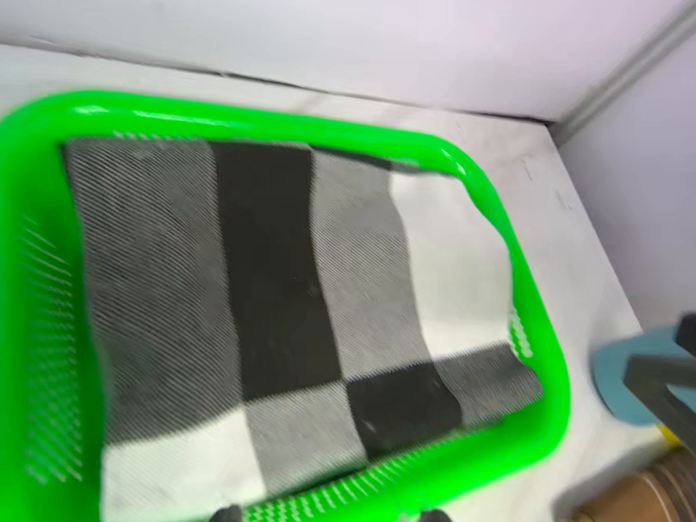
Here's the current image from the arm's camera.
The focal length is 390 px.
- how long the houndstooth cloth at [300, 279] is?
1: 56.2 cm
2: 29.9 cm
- 2: 29.9 cm
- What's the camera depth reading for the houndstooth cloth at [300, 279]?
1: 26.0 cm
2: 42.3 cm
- 1: 26.0 cm
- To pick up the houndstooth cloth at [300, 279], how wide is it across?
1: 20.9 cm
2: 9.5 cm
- 1: 20.9 cm
